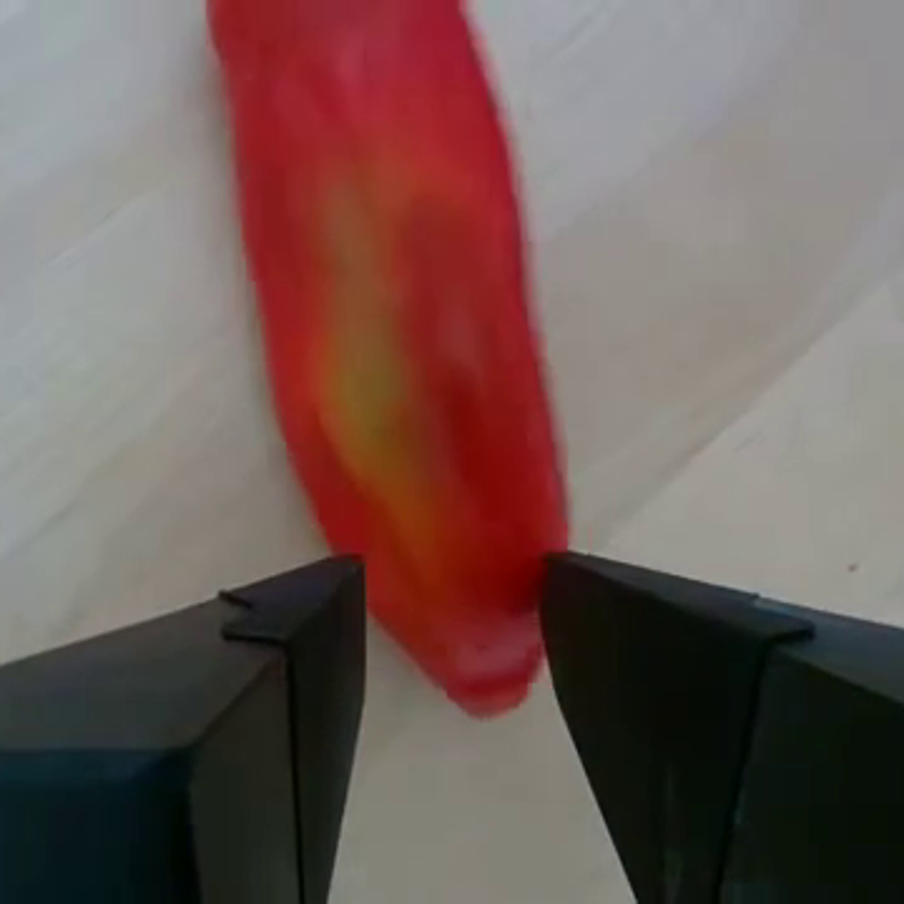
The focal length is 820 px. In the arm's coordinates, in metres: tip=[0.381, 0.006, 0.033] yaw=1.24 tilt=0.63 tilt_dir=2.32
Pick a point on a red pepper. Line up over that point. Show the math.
Red pepper: at (392, 327)
Where the gripper would land: (419, 602)
Offset right in the image ≈ -0.007 m
Offset up in the image ≈ 0.039 m
Image right, in the arm's axes = (cos(yaw), sin(yaw)) = (cos(1.24), sin(1.24)) = (0.325, 0.946)
Image up, in the arm's axes = (-sin(yaw), cos(yaw)) = (-0.946, 0.325)
Move = offset right · image right + offset up · image up = -0.007 · (0.325, 0.946) + 0.039 · (-0.946, 0.325) = (-0.039, 0.006) m
Goal = tip + move = (0.381, 0.006) + (-0.039, 0.006) = (0.342, 0.012) m
Distance to move = √((-0.039)² + 0.006²) = 0.039 m
Lined up before the move (within 0.02 m)? 0.039 ≥ 0.02, so no
